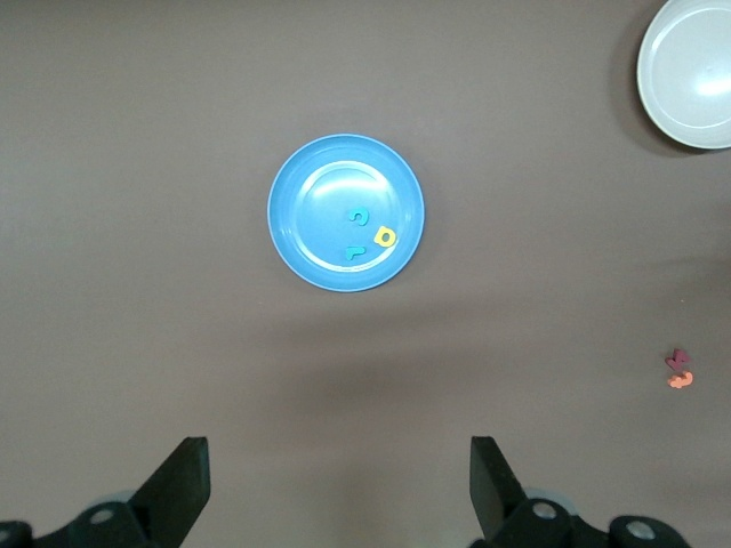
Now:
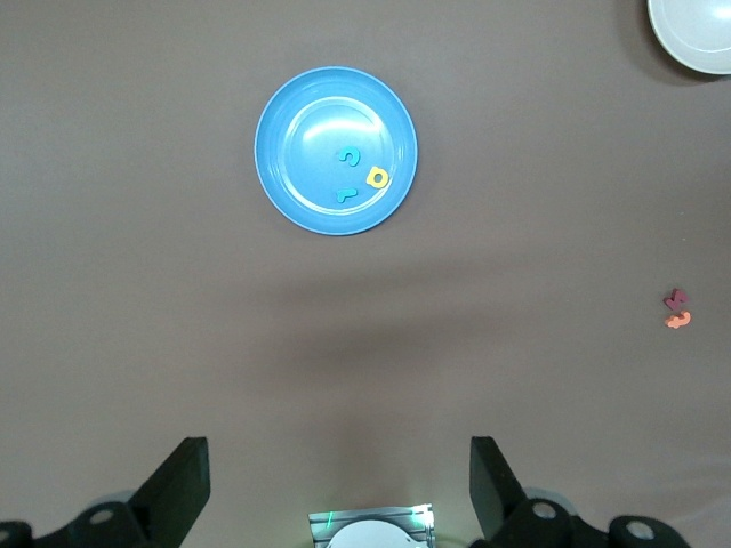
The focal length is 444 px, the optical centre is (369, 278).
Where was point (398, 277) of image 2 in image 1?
[403, 334]
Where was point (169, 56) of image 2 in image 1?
[191, 121]
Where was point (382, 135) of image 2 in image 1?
[390, 196]
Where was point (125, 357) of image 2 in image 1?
[128, 409]
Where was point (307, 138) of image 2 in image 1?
[318, 199]
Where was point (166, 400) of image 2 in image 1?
[166, 453]
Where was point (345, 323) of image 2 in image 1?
[350, 378]
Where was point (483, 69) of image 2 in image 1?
[486, 138]
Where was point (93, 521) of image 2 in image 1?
on the gripper
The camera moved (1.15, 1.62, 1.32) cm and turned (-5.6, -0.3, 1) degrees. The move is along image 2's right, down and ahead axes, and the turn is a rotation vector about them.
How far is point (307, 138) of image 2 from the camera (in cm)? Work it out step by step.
Match in image 1: (318, 199)
Lens distortion: small
With the camera's turn undone = (318, 199) rotated by (5.6, 0.3, -1) degrees = (317, 154)
Shift in y = 154 - 138 = 16 px
Pixels from centre = 154 - 278 = -124 px
Depth = (focal length × move down - pixels from centre × move ahead) / shift = (444 × 1.62 - (-124) × 1.32) / 16 = (719.28 - (-163.68)) / 16 = 882.96 / 16 = 55.2 cm
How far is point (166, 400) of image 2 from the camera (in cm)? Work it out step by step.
Match in image 1: (166, 453)
Lens distortion: small
With the camera's turn undone = (166, 453) rotated by (5.6, 0.3, -1) degrees = (178, 408)
Shift in x = 178 - 166 = 12 px
Pixels from centre = 178 - 369 = -191 px
Depth = (focal length × move right - pixels from centre × move ahead) / shift = (444 × 1.15 - (-191) × 1.32) / 12 = (510.6 - (-252.12)) / 12 = 762.72 / 12 = 63.6 cm
